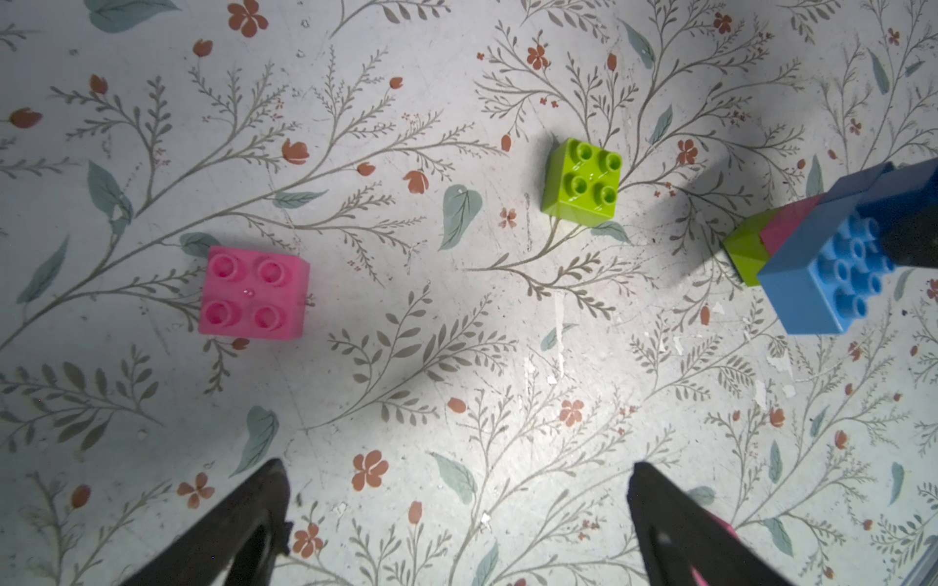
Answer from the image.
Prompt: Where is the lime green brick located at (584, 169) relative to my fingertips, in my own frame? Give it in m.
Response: 0.057 right / 0.066 up / 0.110 forward

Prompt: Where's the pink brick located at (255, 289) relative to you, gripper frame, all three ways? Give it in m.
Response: 0.083 left / 0.032 up / 0.052 forward

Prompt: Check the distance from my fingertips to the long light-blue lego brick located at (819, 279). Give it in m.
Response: 0.159

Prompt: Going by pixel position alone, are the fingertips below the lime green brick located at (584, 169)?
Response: yes

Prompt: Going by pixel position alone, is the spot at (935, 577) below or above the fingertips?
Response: below

